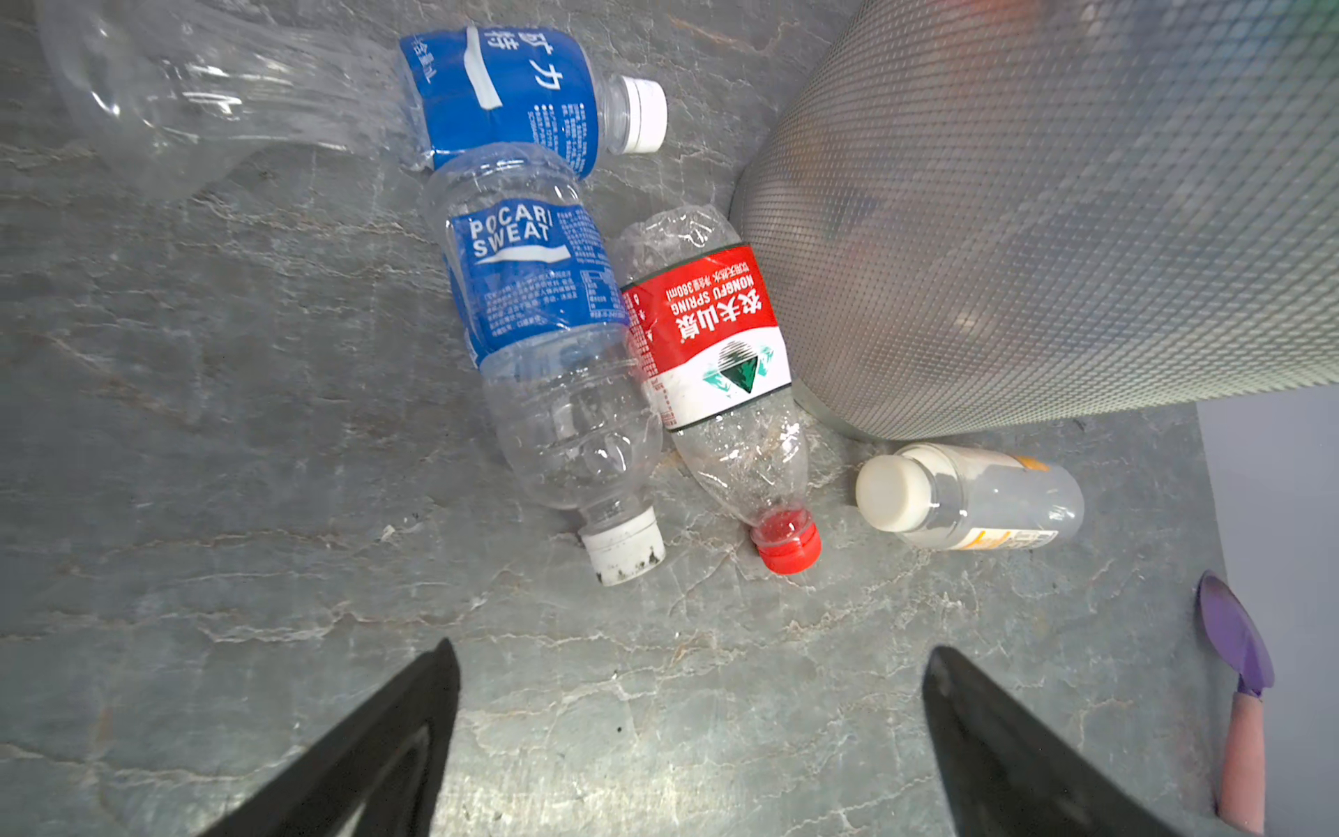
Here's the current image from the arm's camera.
**Question:** Tell me the width of the white-capped bottle at pixel [955, 498] in the real world. Use centimeters. Answer in a sentence.
**Answer:** To grasp the white-capped bottle at pixel [955, 498], the gripper must open about 5.4 cm.

**Question:** If you measured from the camera, would the white-capped bottle at pixel [955, 498] or the red label at pixel [704, 300] be closer? Answer in a sentence.
**Answer:** Of the white-capped bottle at pixel [955, 498] and the red label at pixel [704, 300], the lower depth value goes to the red label.

**Question:** what is distance of the ridged white cap at pixel [648, 109] to the camera
Use centimeters. Answer in a sentence.
**Answer:** The ridged white cap at pixel [648, 109] is at a depth of 22.7 cm.

